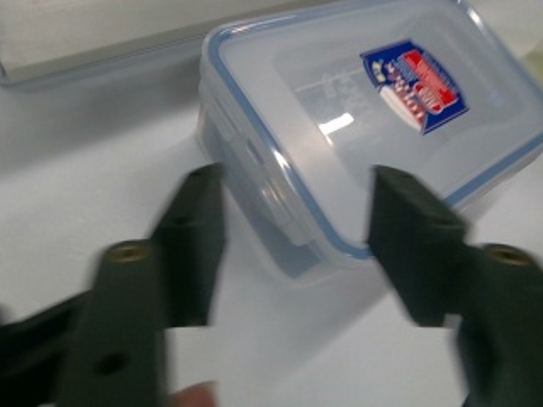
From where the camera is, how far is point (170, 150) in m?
0.206

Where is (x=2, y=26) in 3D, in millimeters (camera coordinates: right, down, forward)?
(-140, -92, 191)

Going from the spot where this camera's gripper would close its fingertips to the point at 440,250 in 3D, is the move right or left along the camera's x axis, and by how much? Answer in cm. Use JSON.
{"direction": "right", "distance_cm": 3.1}

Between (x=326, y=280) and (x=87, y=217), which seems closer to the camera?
(x=87, y=217)

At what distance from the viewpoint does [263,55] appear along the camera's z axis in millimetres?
160

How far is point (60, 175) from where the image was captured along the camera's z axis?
0.593 feet

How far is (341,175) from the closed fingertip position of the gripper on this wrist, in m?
0.046

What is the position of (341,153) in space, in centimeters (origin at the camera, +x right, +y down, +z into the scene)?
(2.9, -2.1, 15.2)

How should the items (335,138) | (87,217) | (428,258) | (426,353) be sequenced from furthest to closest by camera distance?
(426,353) → (87,217) → (335,138) → (428,258)

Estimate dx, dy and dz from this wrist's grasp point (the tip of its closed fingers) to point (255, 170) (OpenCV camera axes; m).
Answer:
(-0.012, -0.009, 0.042)

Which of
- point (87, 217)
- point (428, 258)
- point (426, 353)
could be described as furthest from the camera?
point (426, 353)

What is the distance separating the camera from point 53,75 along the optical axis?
20.2 cm

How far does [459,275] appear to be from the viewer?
0.259 feet

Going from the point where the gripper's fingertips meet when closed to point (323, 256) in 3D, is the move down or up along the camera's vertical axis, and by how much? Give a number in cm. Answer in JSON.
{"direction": "down", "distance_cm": 2.5}

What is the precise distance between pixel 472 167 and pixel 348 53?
8.0 centimetres

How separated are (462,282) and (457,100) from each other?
0.143 meters

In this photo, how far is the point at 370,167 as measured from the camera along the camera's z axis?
15.3 centimetres

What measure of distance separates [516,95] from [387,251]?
0.176 meters

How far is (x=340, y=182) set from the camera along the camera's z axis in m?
0.146

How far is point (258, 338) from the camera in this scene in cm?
17.7

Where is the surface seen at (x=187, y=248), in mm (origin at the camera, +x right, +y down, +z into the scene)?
(-18, 10, 80)

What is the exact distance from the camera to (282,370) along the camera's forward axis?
0.174 meters

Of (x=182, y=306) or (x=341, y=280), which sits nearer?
(x=182, y=306)

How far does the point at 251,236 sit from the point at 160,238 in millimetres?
121

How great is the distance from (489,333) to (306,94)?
121 millimetres

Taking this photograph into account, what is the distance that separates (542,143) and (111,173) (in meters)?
0.233

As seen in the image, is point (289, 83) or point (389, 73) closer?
point (289, 83)
